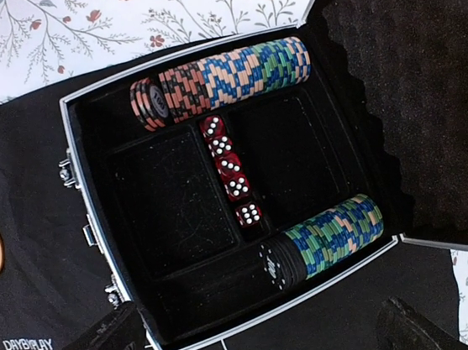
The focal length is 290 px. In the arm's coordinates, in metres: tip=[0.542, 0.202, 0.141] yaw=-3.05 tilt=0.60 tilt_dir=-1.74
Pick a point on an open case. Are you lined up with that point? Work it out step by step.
Open case: at (75, 182)
Spot straight below the gripper: (233, 263)
Error right in the image ≈ -0.112 m
Error up in the image ≈ 0.059 m
Image right, in the arm's axes = (cos(yaw), sin(yaw)) = (cos(-3.05), sin(-3.05)) = (-0.996, -0.091)
Image up, in the arm's axes = (-sin(yaw), cos(yaw)) = (0.091, -0.996)
Move = error right · image right + error up · image up = -0.112 · (-0.996, -0.091) + 0.059 · (0.091, -0.996) = (0.117, -0.049) m
Target = tip + move = (0.542, 0.202) + (0.117, -0.049) = (0.659, 0.153) m
Length of the move = √(0.117² + (-0.049)²) = 0.127 m
Lined up (within 0.02 m)? 0.127 ≥ 0.02, so no
